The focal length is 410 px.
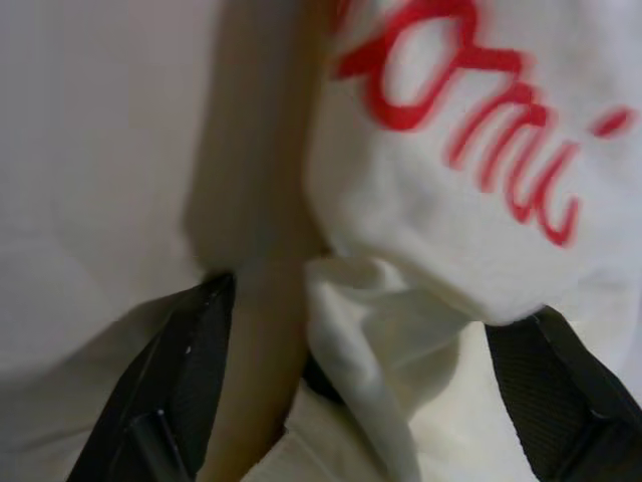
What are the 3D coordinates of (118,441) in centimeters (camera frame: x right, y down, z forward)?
(-3.1, 3.1, 6.3)

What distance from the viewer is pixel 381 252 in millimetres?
72

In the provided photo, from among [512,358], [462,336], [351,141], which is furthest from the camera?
[462,336]

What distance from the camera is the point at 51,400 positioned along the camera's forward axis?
96 millimetres

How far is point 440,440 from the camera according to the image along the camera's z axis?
0.396 ft

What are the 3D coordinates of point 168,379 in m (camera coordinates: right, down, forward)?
(-0.026, 0.024, 0.071)

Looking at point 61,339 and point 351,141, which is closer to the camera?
point 351,141

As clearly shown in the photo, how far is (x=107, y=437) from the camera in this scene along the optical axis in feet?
0.21

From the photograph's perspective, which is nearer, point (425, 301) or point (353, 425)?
point (425, 301)

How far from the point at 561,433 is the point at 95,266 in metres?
0.10

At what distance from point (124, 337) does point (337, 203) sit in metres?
0.07

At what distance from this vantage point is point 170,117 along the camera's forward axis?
0.08 m

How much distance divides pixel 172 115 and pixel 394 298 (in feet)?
0.19

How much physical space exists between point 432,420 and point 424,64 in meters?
0.10

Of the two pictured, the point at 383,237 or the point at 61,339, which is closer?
the point at 383,237

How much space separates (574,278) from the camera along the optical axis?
88 millimetres

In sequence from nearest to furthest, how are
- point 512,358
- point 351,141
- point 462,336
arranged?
point 351,141, point 512,358, point 462,336

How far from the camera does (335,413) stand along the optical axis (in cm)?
10.6

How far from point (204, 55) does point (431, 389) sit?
101 mm

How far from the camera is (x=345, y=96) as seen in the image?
0.07 meters

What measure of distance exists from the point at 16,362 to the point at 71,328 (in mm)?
12

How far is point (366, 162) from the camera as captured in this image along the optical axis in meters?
0.07

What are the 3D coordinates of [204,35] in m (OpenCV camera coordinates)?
(-0.021, -0.036, 0.073)
